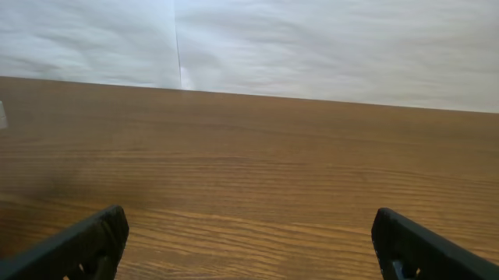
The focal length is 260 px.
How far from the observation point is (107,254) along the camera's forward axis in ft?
0.283

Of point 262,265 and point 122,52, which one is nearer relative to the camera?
point 262,265

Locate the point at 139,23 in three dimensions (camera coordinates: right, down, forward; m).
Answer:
(-0.243, -0.268, 0.569)

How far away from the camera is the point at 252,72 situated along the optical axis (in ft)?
1.985

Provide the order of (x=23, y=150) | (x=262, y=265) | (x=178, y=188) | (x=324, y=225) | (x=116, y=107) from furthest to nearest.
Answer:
(x=116, y=107) > (x=23, y=150) > (x=178, y=188) > (x=324, y=225) > (x=262, y=265)

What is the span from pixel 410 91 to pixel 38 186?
2.412ft

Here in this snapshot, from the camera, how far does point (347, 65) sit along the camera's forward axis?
57.4 cm

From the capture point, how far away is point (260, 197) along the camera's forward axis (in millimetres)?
344

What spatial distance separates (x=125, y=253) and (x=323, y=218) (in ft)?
0.750

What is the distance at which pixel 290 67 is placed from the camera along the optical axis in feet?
1.933

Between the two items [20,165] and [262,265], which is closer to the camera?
[262,265]

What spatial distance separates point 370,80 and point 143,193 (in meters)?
0.535

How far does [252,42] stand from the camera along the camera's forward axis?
1.858 feet

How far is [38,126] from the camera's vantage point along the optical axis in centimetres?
47.3

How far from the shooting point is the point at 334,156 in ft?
1.416

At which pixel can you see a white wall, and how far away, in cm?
(312, 47), 55.9 cm

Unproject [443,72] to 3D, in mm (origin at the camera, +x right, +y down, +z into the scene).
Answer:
(434, -158, 561)

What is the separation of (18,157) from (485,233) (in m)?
0.660
